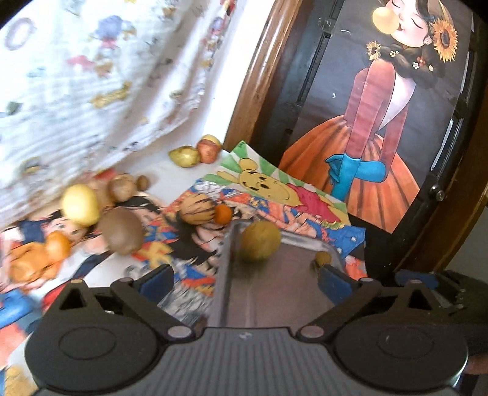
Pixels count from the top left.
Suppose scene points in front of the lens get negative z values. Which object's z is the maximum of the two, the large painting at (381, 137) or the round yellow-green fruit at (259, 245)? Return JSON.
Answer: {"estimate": "the round yellow-green fruit"}
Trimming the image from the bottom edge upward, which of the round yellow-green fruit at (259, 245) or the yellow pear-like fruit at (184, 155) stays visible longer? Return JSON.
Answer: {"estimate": "the yellow pear-like fruit"}
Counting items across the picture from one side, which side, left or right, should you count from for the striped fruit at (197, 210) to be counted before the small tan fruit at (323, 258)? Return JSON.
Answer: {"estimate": "left"}
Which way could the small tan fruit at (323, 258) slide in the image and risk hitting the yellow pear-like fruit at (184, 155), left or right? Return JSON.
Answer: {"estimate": "left"}
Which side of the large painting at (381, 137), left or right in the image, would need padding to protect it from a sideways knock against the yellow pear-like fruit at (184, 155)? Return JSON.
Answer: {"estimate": "left"}
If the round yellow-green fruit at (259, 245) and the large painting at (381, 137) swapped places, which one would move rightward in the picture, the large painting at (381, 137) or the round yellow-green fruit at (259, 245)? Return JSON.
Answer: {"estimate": "the round yellow-green fruit"}
